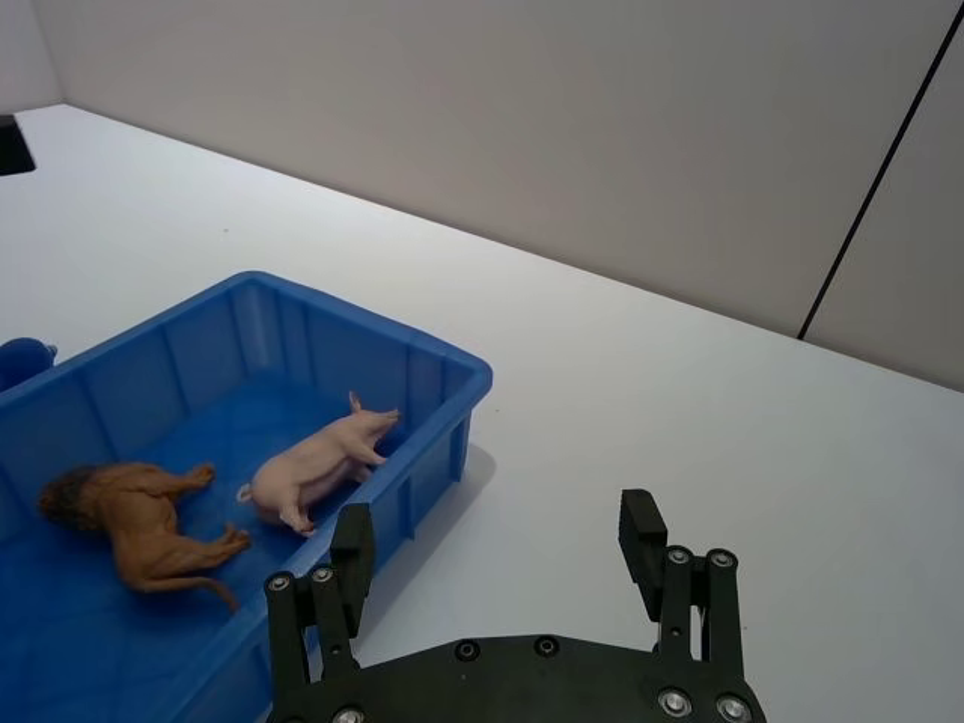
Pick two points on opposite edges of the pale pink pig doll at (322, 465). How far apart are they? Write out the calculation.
True span ~ 8.1 cm
Edge pixels: (266, 520), (376, 413)
Span in the image = sqrt((376 - 266)**2 + (520 - 413)**2) = 153 px
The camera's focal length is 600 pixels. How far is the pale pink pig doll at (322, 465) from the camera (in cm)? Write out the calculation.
Depth = focal length * true span / span in the image = 600 * 8.1 / 153 = 31.8 cm
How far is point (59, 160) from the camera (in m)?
0.647
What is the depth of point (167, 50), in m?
0.677
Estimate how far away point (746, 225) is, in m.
0.474
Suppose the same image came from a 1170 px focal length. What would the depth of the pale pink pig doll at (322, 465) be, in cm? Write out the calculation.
Depth = focal length * true span / span in the image = 1170 * 8.1 / 153 = 61.9 cm
